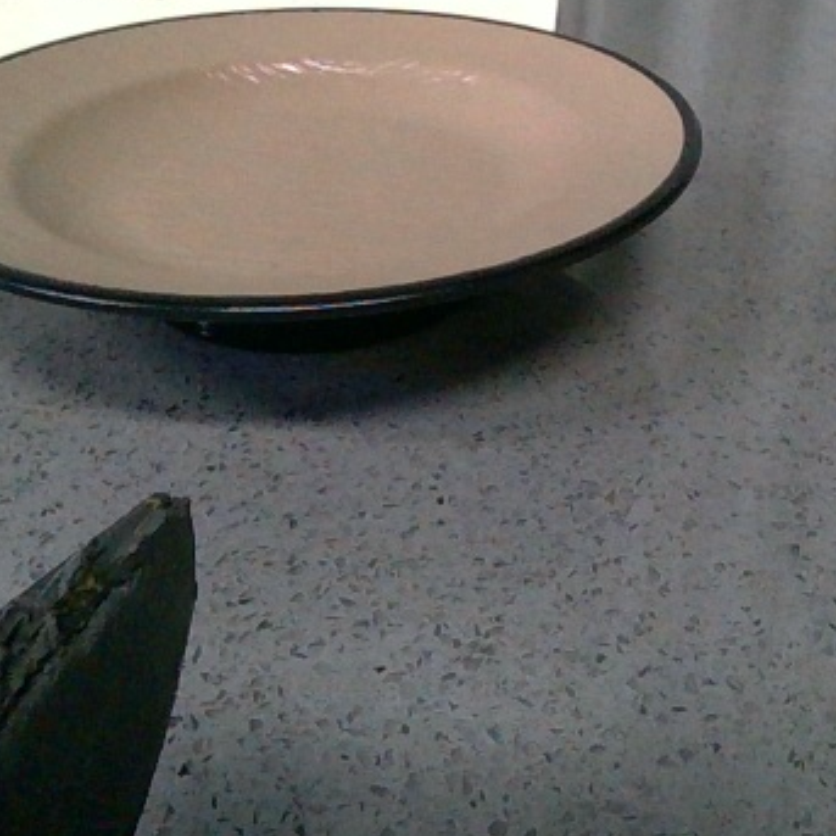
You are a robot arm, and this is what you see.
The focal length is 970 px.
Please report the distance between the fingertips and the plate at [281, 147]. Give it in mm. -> 251 millimeters
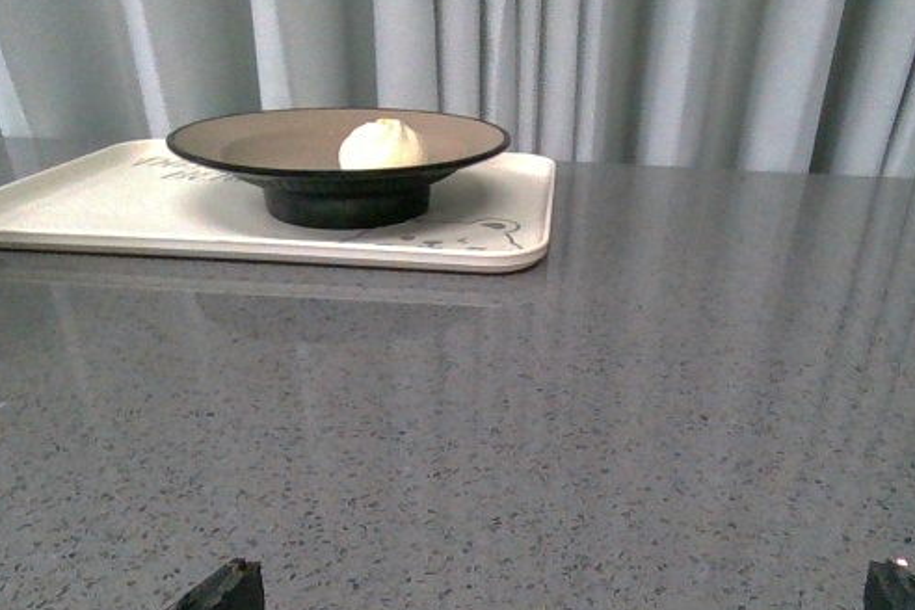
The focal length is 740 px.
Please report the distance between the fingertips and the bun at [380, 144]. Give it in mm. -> 423 millimeters
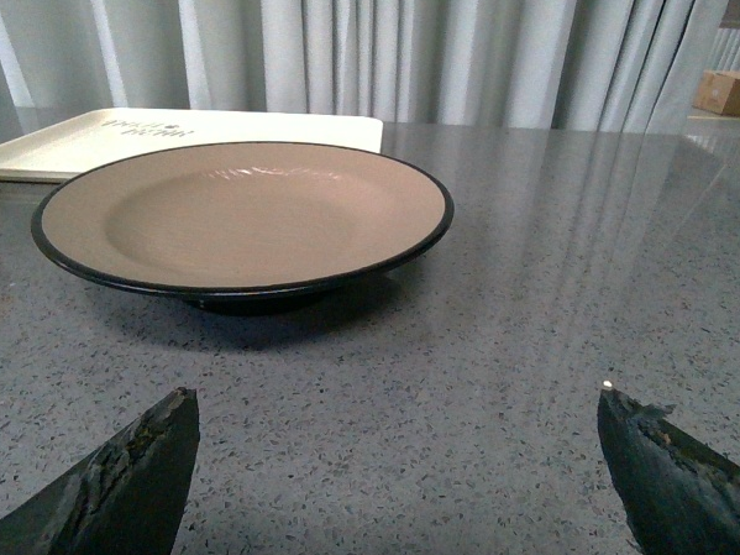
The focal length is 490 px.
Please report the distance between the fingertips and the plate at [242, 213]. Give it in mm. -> 250 millimeters
